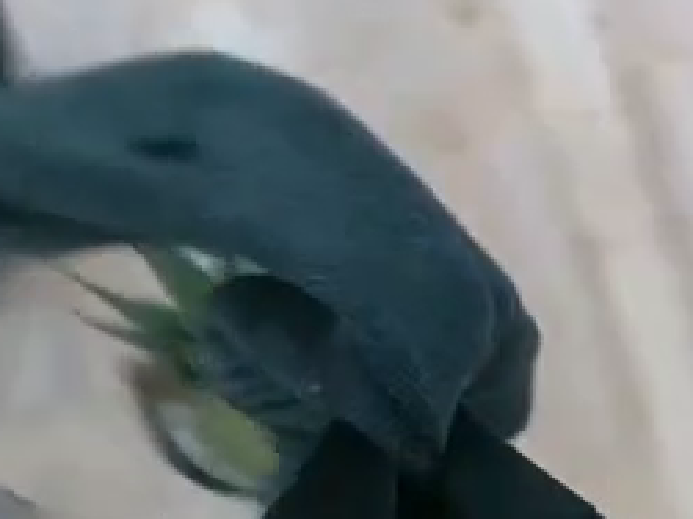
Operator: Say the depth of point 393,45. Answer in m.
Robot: The depth is 0.545 m.
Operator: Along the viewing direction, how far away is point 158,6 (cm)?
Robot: Estimated at 56.3 cm.
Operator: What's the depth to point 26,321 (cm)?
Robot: It's roughly 50.1 cm from the lens.
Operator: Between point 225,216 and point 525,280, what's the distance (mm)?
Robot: Around 399 mm, point to point.
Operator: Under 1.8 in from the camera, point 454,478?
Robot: no
